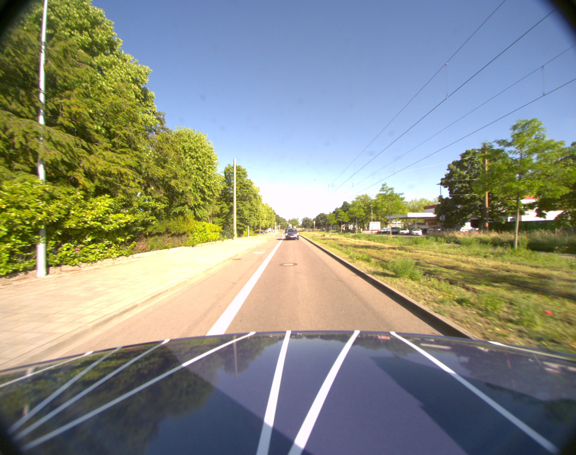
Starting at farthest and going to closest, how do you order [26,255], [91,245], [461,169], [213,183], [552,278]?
[461,169] > [213,183] > [91,245] > [552,278] > [26,255]

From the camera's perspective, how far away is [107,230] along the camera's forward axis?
7407mm

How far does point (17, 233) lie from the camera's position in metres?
5.19

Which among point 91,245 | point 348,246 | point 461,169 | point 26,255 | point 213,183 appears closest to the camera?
point 26,255

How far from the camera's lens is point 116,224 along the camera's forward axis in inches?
303

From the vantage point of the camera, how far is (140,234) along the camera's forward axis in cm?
995

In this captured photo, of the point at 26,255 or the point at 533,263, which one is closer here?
the point at 26,255

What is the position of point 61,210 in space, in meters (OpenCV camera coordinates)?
(-6.66, -0.56, 5.92)

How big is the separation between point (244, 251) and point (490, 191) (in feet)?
47.7

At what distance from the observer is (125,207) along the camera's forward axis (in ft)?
28.9

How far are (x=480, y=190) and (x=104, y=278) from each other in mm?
17219

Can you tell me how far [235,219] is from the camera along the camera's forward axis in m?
26.3

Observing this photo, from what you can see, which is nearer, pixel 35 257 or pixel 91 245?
pixel 35 257

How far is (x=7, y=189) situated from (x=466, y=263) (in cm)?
1561

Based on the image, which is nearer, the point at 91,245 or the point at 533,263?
the point at 91,245

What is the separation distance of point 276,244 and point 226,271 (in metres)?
13.0

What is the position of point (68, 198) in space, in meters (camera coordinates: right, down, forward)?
(-7.29, -1.03, 6.68)

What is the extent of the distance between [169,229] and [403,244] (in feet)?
60.5

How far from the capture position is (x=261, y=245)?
20809 millimetres

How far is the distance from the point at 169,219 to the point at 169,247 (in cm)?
174

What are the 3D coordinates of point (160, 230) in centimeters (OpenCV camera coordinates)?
(-713, 6, 1118)

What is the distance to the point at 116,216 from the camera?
8.49 m

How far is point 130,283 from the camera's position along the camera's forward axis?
5991 millimetres
